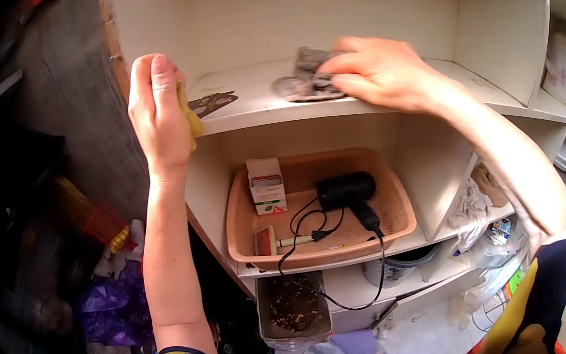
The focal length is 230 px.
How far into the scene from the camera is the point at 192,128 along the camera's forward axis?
0.214 metres

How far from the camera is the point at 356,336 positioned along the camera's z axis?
3.463 ft

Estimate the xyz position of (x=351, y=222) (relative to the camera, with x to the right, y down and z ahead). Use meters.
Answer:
(0.168, 0.112, 0.531)

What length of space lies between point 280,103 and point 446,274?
903 millimetres

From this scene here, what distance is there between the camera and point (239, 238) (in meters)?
0.454

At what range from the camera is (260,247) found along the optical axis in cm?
49.8

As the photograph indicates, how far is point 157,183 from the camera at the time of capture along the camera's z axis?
7.92 inches

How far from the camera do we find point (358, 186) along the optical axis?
1.790 feet

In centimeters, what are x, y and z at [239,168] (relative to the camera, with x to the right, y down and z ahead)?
(-10.6, -2.0, 54.5)

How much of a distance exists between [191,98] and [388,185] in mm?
458

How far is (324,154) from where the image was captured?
0.565 metres

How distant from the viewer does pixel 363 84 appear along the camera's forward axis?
19.8 centimetres

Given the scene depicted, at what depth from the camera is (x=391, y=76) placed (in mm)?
176

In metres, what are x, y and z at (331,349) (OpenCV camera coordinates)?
(0.259, 1.027, 1.040)

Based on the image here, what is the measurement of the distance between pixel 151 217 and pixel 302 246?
362 mm

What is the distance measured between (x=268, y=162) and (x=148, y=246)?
0.354 meters
